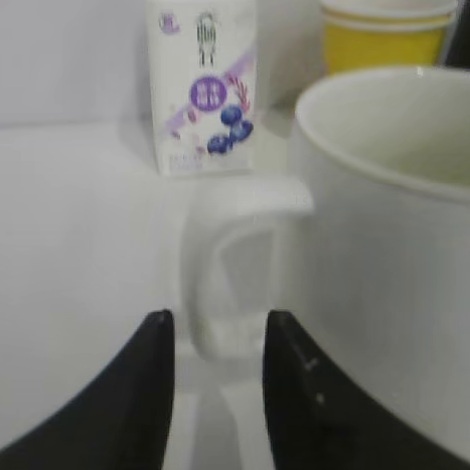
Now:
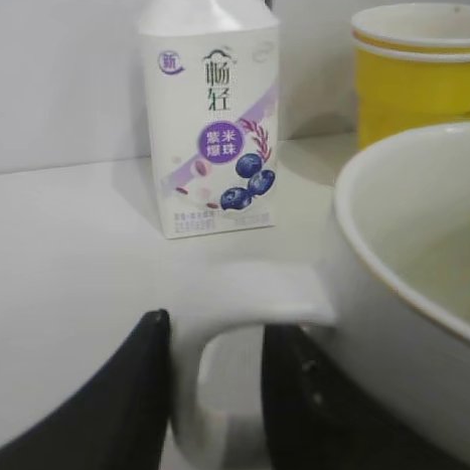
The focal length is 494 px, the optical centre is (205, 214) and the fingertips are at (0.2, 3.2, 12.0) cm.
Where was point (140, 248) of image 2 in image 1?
[140, 183]
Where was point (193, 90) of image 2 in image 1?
[187, 47]
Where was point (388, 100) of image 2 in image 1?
[348, 64]
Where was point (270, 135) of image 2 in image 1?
[249, 90]
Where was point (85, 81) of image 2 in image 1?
[96, 47]
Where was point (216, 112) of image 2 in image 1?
[205, 68]
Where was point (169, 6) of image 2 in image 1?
out of view
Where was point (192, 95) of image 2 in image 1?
[186, 52]
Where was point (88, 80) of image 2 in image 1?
[99, 47]
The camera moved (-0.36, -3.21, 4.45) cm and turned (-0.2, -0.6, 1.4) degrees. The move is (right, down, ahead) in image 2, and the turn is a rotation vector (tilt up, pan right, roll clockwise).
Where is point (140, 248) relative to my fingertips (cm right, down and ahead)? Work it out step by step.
Same point in image 1: (140, 183)
Lens distortion: small
With the camera's turn undone = (140, 183) rotated by (0.2, 0.6, -1.4) degrees = (144, 183)
Shift in y = 183 - 248 = -65 px
Pixels from centre = 183 - 214 = -31 px
Depth = (focal length × move down - pixels from centre × move ahead) / shift = (494 × (-3.21) - (-31) × 4.45) / (-65) = (-1585.74 - (-137.95)) / (-65) = -1447.79 / (-65) = 22.3 cm
Right of the camera = (x - centre x) × depth / focal length = (140 - 205) × 22.3 / 494 = -2.9 cm
Down from the camera = (y - centre y) × depth / focal length = (248 - 214) × 22.3 / 494 = 1.5 cm
From the fingertips = (right, down, depth) - fingertips = (-2.9, 1.5, 22.3) - (0.2, 3.2, 12.0) = (-3.1, -1.7, 10.3) cm
Between the fingers? no
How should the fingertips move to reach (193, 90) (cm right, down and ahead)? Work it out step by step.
Same point in image 1: (187, 47)
Lens distortion: small
With the camera's turn undone = (187, 47) rotated by (0.2, 0.6, -1.4) degrees = (188, 46)
Shift in y = 46 - 90 = -44 px
Pixels from centre = 46 - 214 = -168 px
Depth = (focal length × move down - pixels from centre × move ahead) / shift = (494 × (-3.21) - (-168) × 4.45) / (-44) = (-1585.74 - (-747.6)) / (-44) = -838.14 / (-44) = 19.0 cm
Right of the camera = (x - centre x) × depth / focal length = (193 - 205) × 19.0 / 494 = -0.5 cm
Down from the camera = (y - centre y) × depth / focal length = (90 - 214) × 19.0 / 494 = -4.8 cm
From the fingertips = (right, down, depth) - fingertips = (-0.5, -4.8, 19.0) - (0.2, 3.2, 12.0) = (-0.7, -8.0, 7.0) cm
Between the fingers? no
